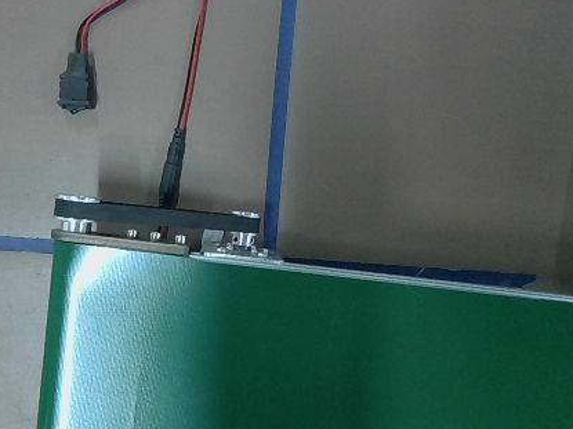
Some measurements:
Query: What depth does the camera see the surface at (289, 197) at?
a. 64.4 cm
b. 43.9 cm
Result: b.
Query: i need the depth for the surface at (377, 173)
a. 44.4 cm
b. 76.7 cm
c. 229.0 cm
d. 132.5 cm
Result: a.
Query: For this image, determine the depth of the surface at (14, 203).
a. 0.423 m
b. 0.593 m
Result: a.
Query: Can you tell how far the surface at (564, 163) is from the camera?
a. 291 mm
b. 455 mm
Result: b.
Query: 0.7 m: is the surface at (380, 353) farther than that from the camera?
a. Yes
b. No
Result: b.
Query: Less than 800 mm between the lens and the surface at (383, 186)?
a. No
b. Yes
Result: b.
